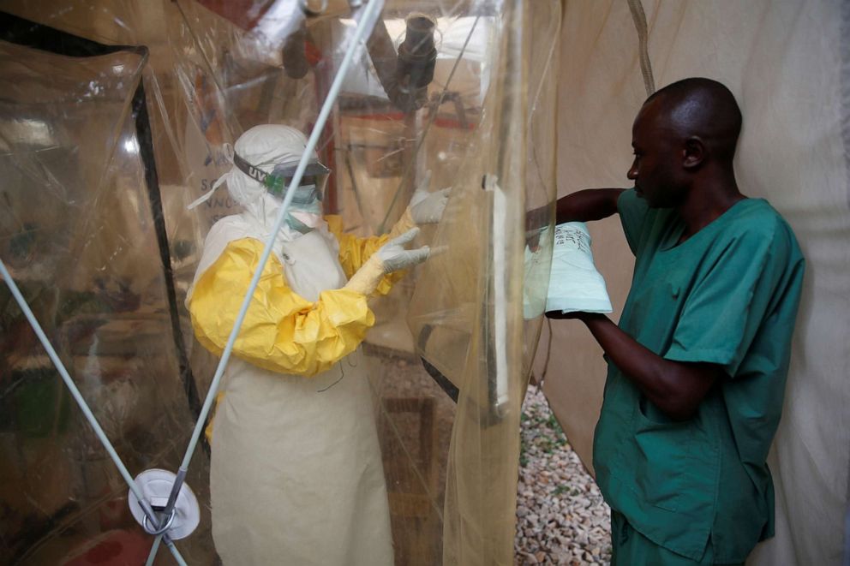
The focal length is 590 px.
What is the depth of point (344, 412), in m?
1.42
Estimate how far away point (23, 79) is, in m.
1.47
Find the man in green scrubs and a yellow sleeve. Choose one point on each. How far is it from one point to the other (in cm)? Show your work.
Man in green scrubs: pixel (691, 339), depth ≈ 102.4 cm
Yellow sleeve: pixel (274, 315), depth ≈ 113.6 cm
Offset across the image ≈ 74.9 cm
Depth offset = 113.6 − 102.4 = 11.2 cm
Straight-line distance = √(offset across the image² + depth offset²) = √(74.9² + 11.2²) = 75.7 cm
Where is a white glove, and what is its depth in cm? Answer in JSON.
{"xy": [387, 263], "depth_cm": 125.6}
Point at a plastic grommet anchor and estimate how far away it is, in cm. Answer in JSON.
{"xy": [158, 501], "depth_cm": 123.9}
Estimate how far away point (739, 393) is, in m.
1.07
